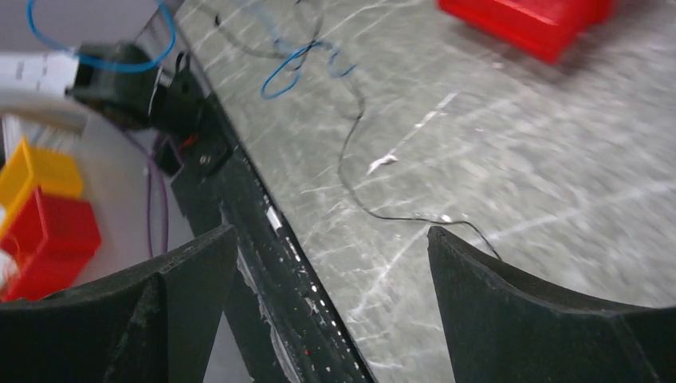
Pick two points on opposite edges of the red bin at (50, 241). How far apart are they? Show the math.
Real size ~ 13.4 cm
Opposite edges: (10, 227), (78, 273)
Size in the image = sqrt((78 - 10)**2 + (273 - 227)**2) = 82 px
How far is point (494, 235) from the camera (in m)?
0.275
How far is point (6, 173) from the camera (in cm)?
61.6
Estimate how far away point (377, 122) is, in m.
0.353
